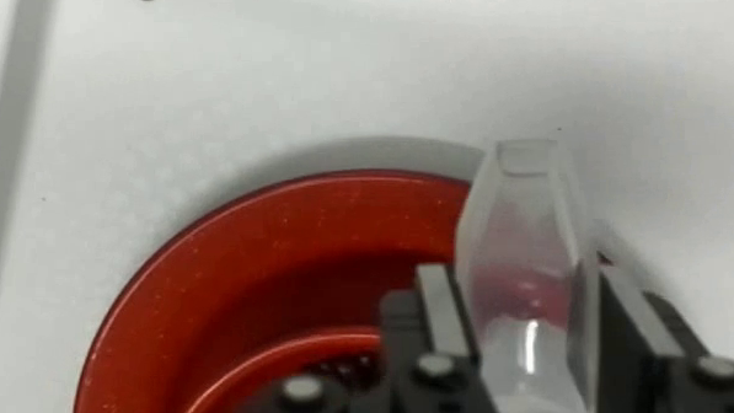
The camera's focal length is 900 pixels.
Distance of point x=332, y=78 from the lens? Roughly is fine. It's 36 cm away.
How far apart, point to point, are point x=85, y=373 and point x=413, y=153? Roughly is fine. Close to 16 cm.
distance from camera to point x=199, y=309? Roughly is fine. Roughly 36 cm.
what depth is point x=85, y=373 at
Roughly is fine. Roughly 37 cm from the viewpoint.
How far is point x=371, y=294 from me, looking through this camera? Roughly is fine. It's roughly 35 cm from the lens.
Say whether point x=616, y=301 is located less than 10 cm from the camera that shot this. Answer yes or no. No
